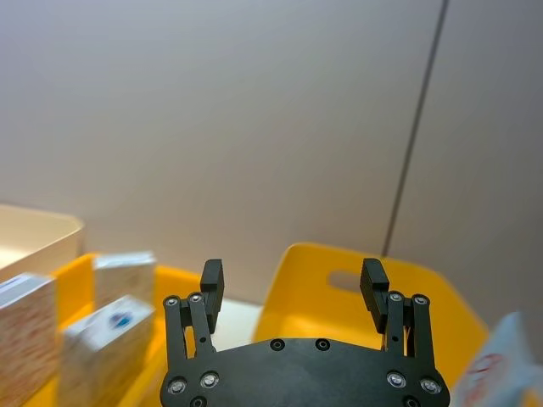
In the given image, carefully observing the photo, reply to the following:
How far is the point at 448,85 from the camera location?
1.355 feet

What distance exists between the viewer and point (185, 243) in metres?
0.508

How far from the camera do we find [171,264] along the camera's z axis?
51.9 centimetres

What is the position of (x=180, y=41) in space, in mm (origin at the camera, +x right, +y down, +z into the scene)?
(-123, -216, 441)

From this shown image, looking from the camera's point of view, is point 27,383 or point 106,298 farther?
point 106,298

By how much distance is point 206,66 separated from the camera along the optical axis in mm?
445

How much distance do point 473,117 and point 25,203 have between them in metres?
0.671

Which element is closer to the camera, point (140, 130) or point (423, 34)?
point (423, 34)

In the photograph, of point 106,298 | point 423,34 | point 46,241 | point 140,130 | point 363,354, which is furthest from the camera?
point 46,241

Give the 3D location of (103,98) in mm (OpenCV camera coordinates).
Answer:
(-243, -150, 473)

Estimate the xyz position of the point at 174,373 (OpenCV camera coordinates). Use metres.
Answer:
(-0.033, 0.057, 0.110)

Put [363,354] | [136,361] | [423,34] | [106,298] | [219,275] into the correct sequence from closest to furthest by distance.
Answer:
[363,354]
[219,275]
[136,361]
[106,298]
[423,34]

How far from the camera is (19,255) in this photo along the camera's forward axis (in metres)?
0.522

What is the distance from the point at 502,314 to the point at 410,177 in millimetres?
241

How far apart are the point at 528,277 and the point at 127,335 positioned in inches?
19.78

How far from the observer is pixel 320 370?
0.356 ft

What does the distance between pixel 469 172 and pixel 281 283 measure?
0.285 m

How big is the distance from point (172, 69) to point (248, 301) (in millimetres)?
353

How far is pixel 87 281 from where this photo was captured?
42.7cm

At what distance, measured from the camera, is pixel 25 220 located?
523 mm

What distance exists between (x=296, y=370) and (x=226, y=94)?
15.84 inches

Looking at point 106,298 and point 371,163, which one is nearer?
point 106,298

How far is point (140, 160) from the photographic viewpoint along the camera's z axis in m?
0.487
